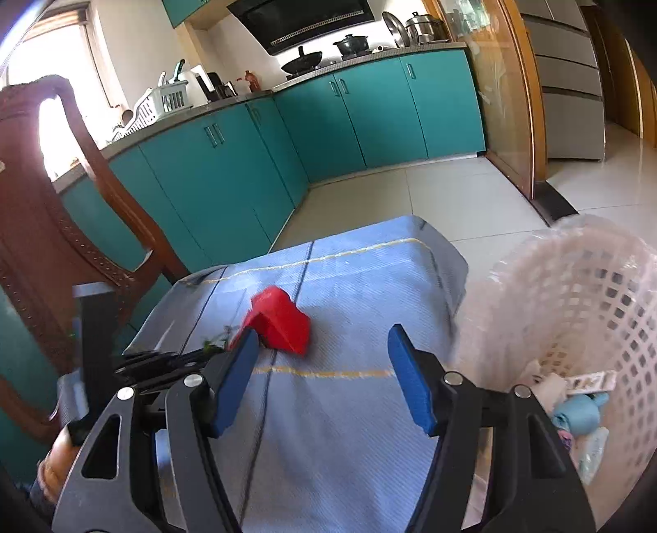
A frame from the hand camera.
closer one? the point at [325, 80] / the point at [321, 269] point at [321, 269]
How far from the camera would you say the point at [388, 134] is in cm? 139
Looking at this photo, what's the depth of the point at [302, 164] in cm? 164
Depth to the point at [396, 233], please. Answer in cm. 29
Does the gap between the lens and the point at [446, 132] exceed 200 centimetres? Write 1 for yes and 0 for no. 0
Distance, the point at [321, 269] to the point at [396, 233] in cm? 10
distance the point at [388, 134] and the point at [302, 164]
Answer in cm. 61
